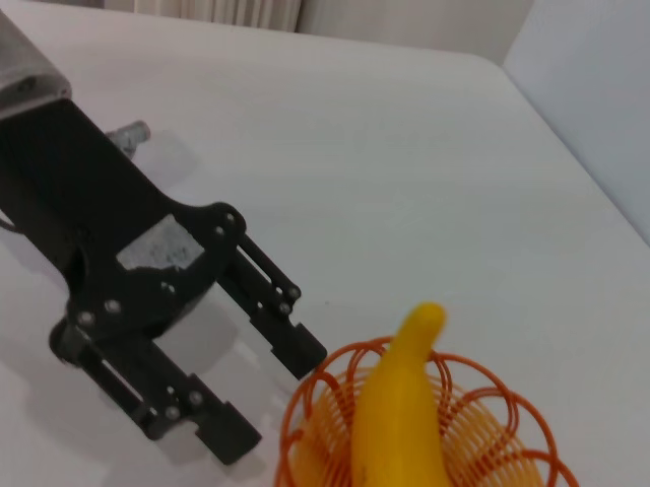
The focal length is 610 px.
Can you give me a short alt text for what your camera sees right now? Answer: A black robot gripper beside an orange woven basket with a yellow banana-like object in it, on a white surface.
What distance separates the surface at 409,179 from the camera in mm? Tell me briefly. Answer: Approximately 437 millimetres.
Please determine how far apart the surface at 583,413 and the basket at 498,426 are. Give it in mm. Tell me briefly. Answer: Around 89 millimetres, point to point.
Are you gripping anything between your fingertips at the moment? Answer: No, nothing.
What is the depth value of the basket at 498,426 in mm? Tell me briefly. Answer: 265 millimetres or so.
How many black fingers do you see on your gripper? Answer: I see two black fingers on my gripper.
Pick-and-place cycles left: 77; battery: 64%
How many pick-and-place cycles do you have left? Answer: 77 cycles.
